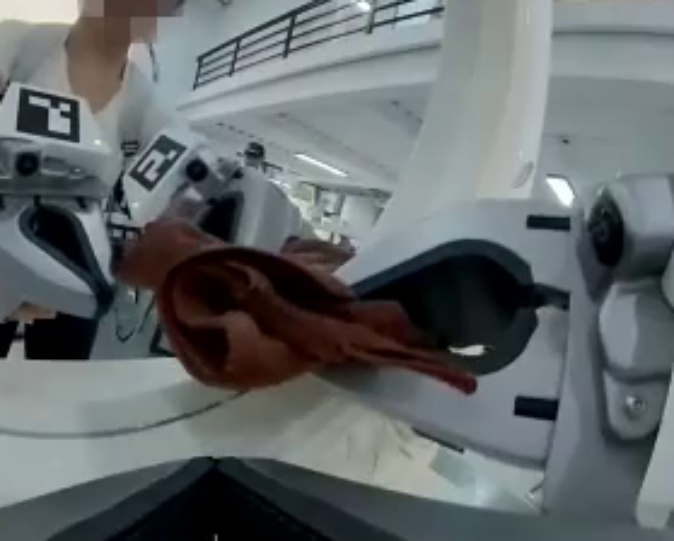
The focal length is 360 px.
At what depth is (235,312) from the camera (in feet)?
0.37

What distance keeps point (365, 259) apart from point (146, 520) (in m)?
0.13

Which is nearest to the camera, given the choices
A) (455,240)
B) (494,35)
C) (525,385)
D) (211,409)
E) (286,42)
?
(525,385)

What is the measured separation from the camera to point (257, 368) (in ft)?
0.35

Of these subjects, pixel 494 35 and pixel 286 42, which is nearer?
pixel 494 35

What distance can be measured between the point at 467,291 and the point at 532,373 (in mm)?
44

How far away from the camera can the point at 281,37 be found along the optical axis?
427.8cm

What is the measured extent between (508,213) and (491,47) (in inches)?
7.67

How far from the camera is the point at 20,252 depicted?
12.9cm

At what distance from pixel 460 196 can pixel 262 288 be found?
18.9 cm

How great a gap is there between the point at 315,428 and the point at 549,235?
160mm

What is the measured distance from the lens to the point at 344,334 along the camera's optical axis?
0.13 meters

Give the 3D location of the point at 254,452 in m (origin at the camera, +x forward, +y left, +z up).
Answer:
(0.181, 0.040, -0.099)

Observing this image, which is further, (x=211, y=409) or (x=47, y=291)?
(x=211, y=409)

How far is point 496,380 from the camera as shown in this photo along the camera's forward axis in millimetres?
119

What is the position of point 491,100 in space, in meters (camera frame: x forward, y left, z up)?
(0.262, -0.117, 0.121)

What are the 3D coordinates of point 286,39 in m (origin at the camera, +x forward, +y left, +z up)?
(4.201, 0.477, 2.911)

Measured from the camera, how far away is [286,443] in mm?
196

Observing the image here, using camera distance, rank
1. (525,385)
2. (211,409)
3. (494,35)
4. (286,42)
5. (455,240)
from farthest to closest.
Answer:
(286,42) > (494,35) > (211,409) > (455,240) > (525,385)

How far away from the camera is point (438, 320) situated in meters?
0.16

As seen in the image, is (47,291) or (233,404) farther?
(233,404)

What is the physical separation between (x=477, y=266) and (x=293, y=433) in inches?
5.30

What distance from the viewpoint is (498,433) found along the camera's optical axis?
4.35 inches
